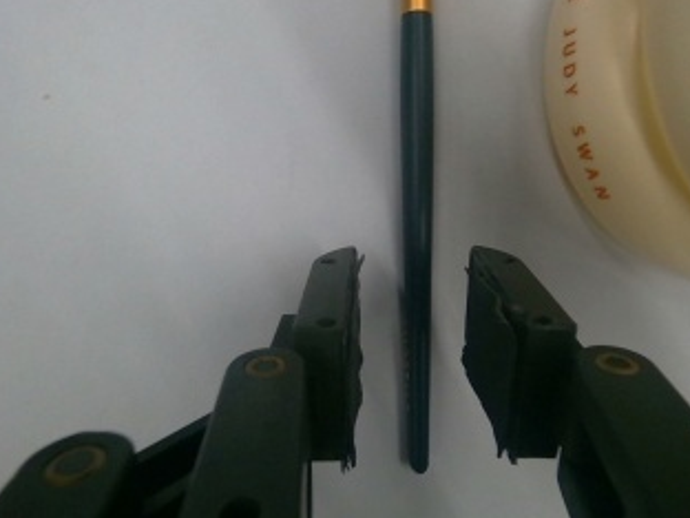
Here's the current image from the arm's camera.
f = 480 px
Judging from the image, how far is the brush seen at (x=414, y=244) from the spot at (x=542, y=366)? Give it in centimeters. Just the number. 4.8
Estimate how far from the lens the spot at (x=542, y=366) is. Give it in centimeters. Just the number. 7.2
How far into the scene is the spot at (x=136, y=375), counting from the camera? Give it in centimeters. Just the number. 11.3
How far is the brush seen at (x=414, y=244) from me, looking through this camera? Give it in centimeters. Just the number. 11.3
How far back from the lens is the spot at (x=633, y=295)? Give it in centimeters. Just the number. 12.6
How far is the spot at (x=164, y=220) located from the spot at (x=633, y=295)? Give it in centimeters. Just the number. 12.2
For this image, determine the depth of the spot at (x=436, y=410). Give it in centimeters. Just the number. 12.2
